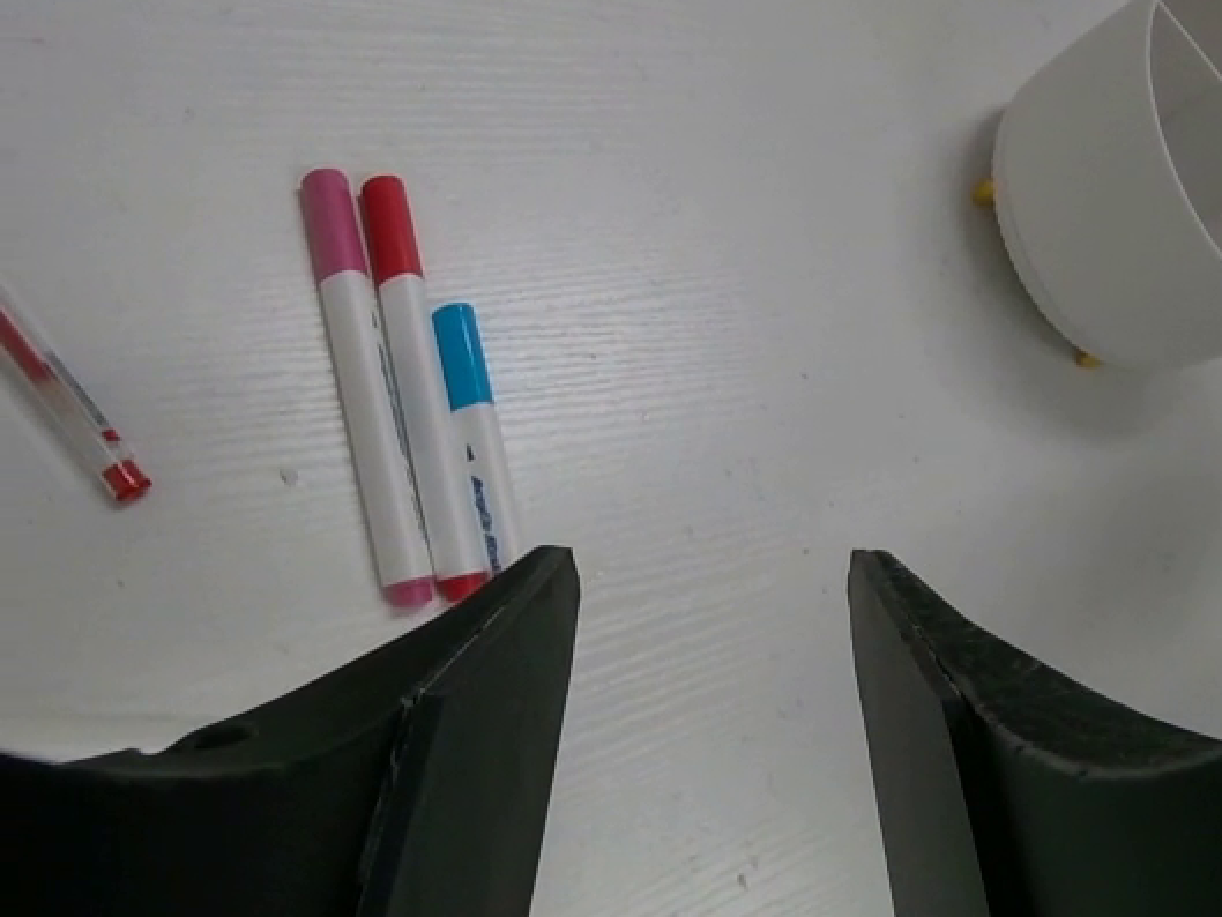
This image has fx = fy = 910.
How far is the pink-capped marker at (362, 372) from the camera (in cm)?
24.8
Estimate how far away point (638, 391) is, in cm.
29.2
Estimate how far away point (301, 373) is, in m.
0.24
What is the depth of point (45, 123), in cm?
22.3
